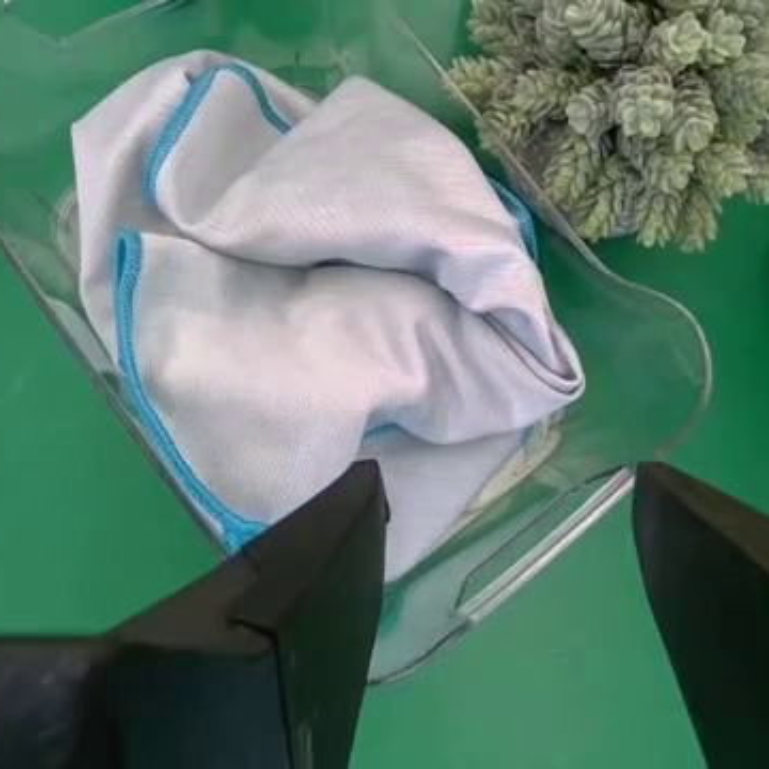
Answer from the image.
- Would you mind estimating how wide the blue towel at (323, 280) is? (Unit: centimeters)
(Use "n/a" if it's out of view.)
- 14.7cm
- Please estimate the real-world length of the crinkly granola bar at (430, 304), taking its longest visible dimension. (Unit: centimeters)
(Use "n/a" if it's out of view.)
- n/a
